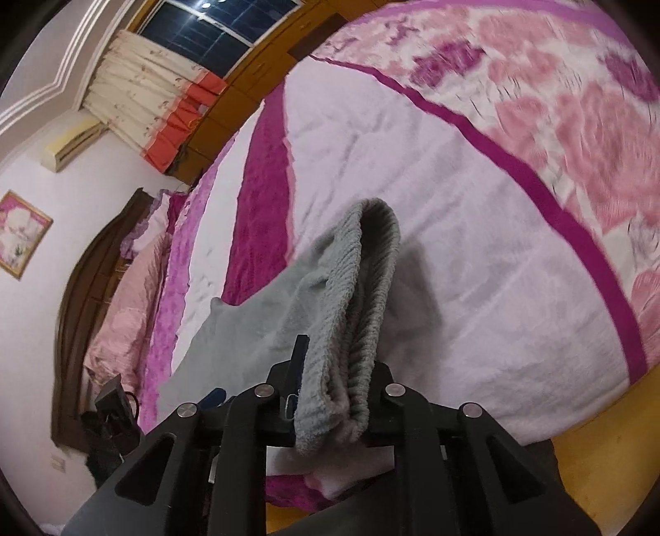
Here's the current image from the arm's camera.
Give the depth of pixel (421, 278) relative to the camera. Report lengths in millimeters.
141 mm
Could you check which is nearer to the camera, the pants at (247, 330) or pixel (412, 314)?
pixel (412, 314)
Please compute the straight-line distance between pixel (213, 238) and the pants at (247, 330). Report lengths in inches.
15.6 in
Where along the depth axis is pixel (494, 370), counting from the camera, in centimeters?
9.5 cm
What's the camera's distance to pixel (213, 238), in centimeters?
57.0 cm
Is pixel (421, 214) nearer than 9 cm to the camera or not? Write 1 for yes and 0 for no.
0
